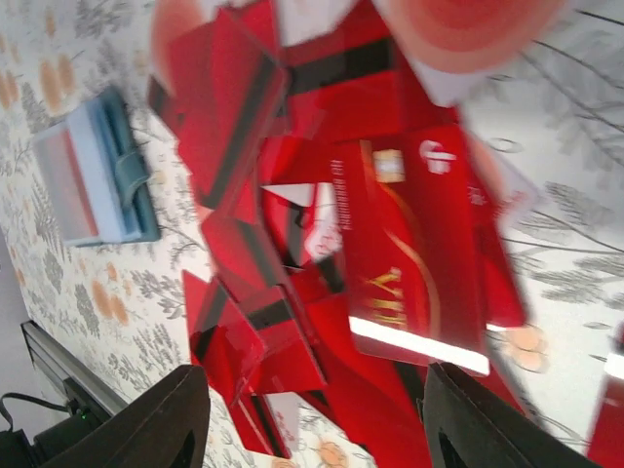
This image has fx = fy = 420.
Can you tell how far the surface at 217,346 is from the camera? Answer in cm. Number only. 26.4
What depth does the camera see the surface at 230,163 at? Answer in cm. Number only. 20.7
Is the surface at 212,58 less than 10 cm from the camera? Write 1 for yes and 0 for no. 0
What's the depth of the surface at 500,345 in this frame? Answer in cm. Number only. 13.9
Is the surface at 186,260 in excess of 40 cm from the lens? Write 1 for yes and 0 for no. 0
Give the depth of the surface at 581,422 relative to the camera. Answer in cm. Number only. 12.8
